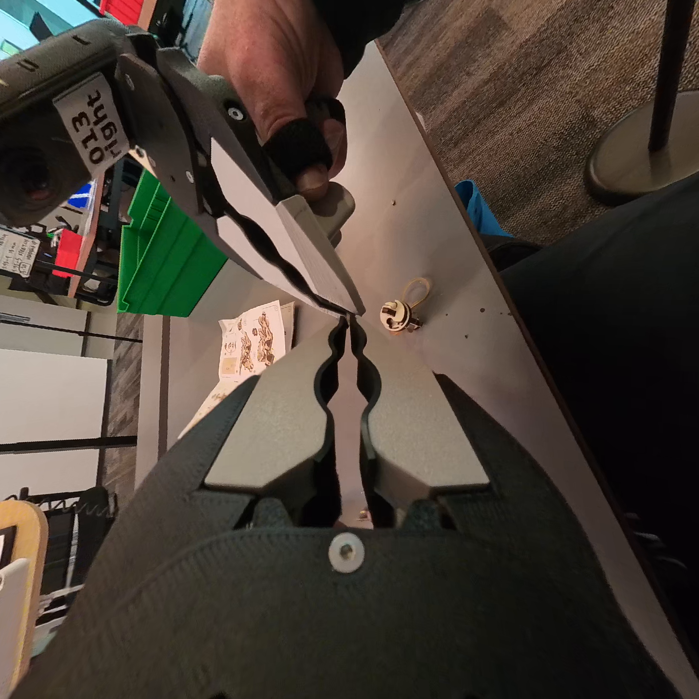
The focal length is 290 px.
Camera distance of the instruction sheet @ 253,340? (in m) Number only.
0.348
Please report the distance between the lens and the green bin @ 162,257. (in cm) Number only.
41.2
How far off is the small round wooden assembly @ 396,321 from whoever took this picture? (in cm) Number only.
19.2
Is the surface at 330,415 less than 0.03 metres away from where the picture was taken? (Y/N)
N
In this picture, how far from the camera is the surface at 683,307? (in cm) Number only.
14.9
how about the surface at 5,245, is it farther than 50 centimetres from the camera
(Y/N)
Y
